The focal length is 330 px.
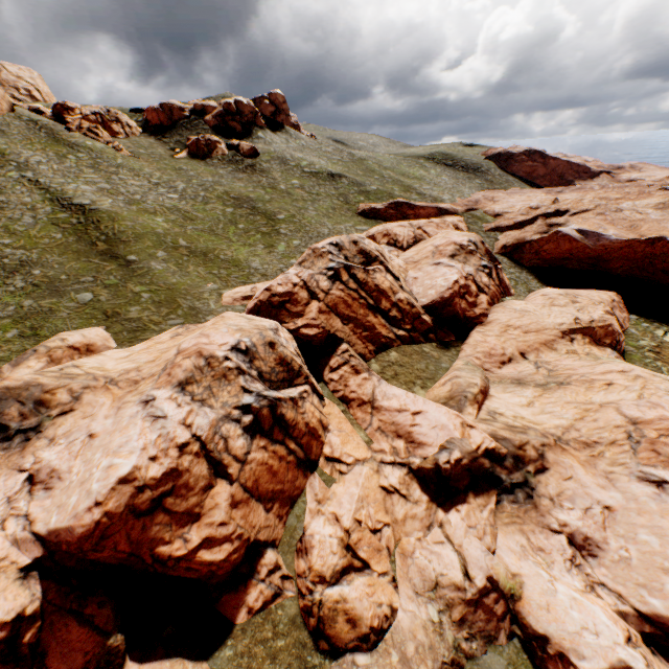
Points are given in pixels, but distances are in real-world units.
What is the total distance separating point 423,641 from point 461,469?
8.42 m

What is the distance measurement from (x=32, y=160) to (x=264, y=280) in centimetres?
3396

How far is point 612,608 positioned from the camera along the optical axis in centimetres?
1555

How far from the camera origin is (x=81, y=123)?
5138cm

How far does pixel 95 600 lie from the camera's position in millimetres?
12953

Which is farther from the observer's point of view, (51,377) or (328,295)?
(328,295)

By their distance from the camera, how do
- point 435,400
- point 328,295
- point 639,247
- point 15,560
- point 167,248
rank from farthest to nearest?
point 639,247 → point 167,248 → point 328,295 → point 435,400 → point 15,560

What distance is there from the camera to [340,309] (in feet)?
93.6

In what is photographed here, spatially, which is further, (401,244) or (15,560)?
(401,244)

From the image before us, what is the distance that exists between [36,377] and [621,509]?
3359 cm

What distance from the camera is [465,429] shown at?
2170 cm

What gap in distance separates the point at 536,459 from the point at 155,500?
69.9 feet

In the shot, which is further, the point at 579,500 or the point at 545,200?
the point at 545,200

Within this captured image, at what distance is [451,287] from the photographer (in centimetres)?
3247

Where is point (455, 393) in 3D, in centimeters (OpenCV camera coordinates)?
(885, 433, 2453)

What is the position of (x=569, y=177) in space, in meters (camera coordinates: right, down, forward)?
(55.42, -37.15, 79.00)

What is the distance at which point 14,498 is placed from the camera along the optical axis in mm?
14641

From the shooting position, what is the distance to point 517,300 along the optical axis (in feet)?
119

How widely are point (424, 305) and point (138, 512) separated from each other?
2819cm

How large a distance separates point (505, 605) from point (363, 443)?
1068cm

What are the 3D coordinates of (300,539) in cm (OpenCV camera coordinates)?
(-179, 1081, 1761)

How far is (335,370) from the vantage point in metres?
26.5

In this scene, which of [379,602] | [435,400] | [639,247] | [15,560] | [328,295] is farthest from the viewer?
[639,247]
